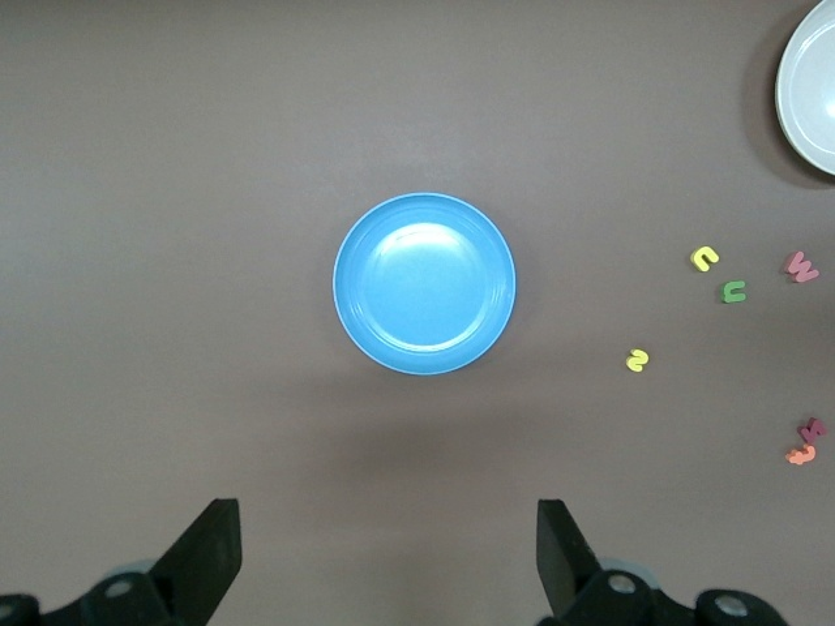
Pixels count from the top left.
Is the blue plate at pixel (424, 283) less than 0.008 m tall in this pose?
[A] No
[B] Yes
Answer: A
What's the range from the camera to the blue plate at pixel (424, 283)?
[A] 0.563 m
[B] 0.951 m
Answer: A
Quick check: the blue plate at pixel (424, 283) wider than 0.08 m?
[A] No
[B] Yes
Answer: B
